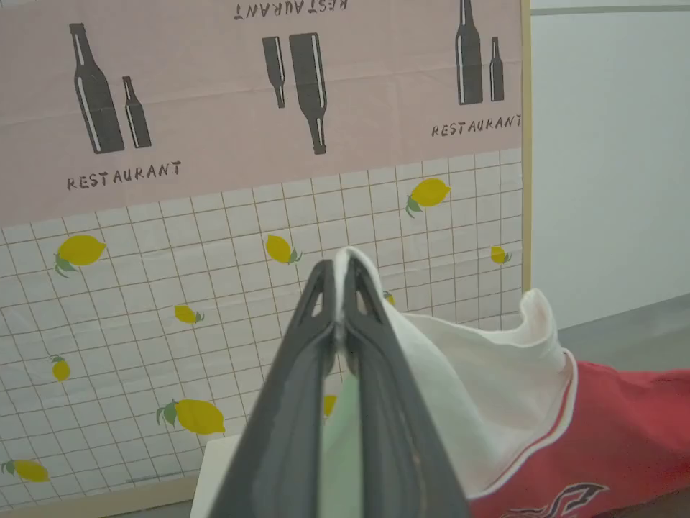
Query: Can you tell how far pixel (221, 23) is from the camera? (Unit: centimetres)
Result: Approximately 49.6 centimetres.
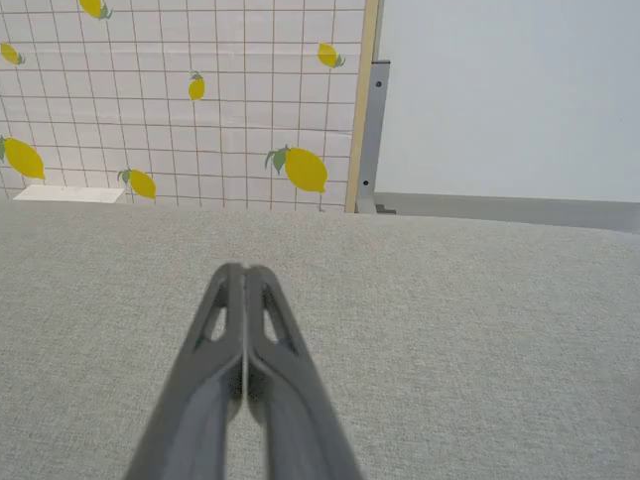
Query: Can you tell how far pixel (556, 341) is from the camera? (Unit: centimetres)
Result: Approximately 32.7 centimetres.
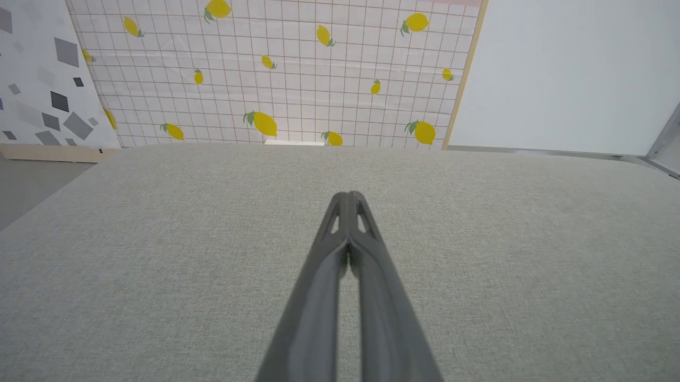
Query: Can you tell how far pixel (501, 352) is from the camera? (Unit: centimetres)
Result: Approximately 18.1 centimetres.
